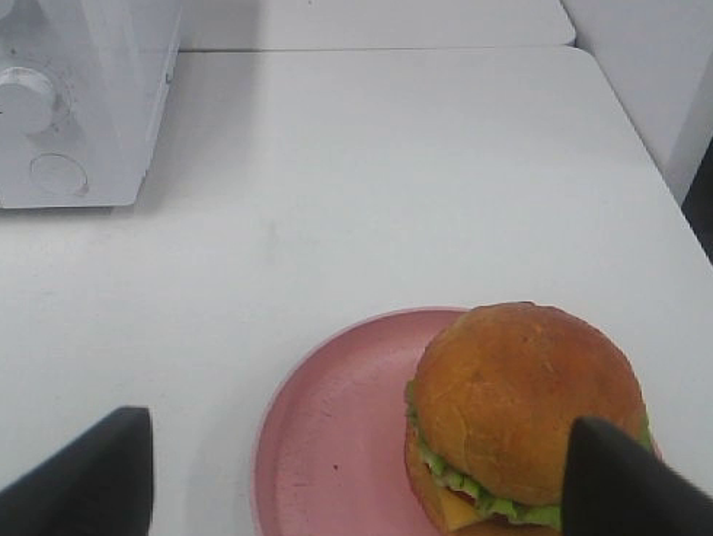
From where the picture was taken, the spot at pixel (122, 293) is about 18.9 inches away.
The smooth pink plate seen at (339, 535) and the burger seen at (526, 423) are 4.6 inches apart.
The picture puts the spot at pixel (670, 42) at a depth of 22.2 inches.
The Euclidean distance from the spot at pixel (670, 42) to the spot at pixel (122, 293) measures 17.5 inches.
